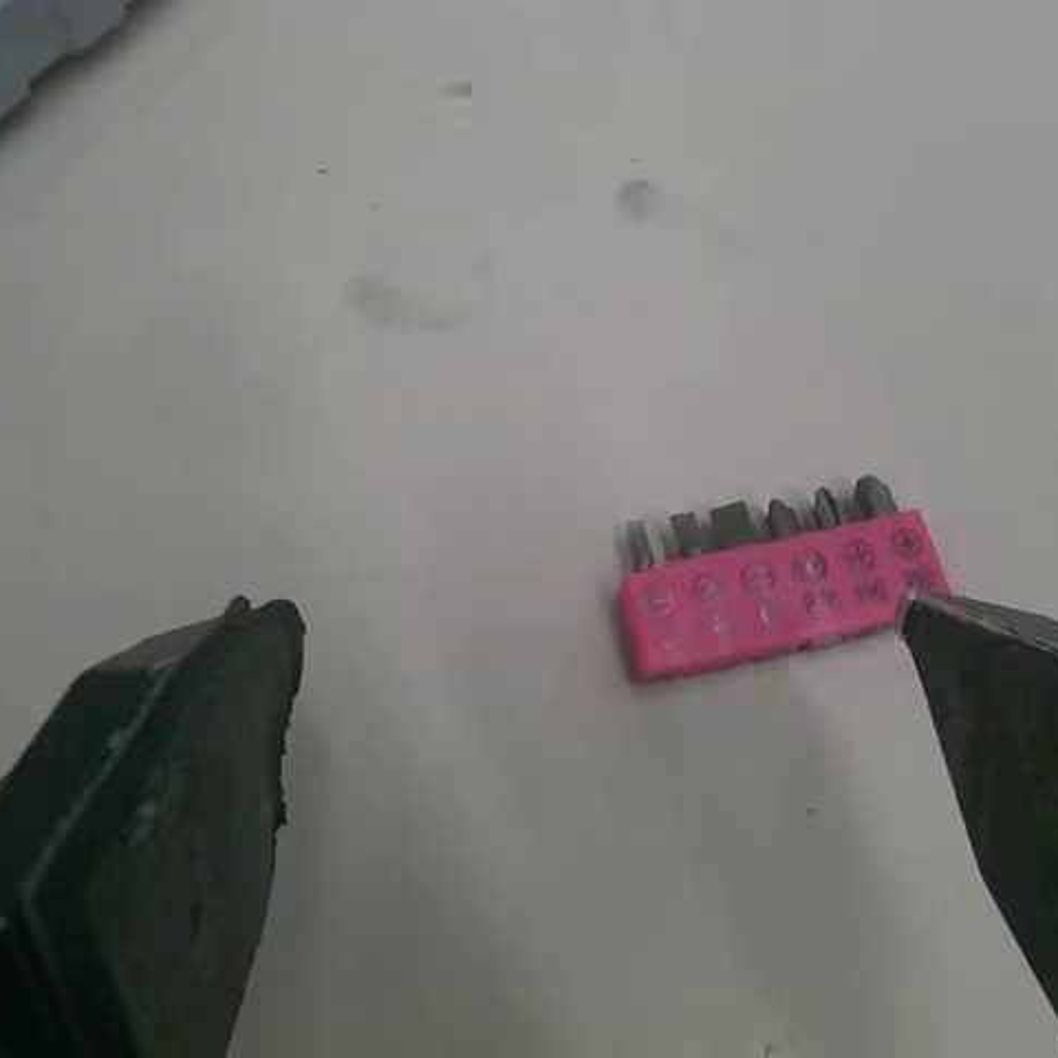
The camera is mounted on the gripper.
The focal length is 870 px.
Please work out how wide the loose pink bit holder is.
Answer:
1.8 cm
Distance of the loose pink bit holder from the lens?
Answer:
13.5 cm
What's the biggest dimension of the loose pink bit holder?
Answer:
5.2 cm
